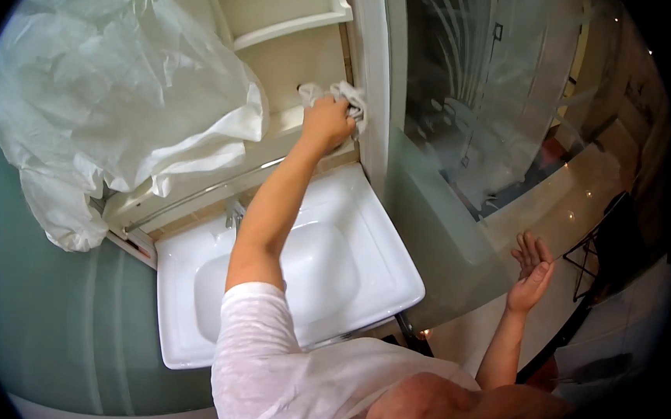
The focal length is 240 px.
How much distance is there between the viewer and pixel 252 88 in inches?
14.40

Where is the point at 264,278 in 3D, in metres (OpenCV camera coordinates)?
(-0.090, 0.088, 0.285)

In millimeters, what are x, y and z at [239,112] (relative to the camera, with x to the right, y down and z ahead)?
(-190, -196, 424)

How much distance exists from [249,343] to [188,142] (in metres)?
0.402

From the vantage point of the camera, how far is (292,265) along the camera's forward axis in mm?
789

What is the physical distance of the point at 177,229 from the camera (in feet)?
2.239

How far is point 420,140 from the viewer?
49.6 cm

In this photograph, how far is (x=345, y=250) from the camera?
2.329 feet

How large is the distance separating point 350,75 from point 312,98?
0.150 metres

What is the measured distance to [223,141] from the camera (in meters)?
0.436

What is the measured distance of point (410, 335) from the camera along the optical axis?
46.64 inches

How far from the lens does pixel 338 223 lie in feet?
2.469

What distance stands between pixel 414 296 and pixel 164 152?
68.6 cm

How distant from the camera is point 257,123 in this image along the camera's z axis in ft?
1.486

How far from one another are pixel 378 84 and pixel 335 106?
0.166 metres

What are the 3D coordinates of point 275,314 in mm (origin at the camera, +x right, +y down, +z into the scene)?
(-68, 120, 247)
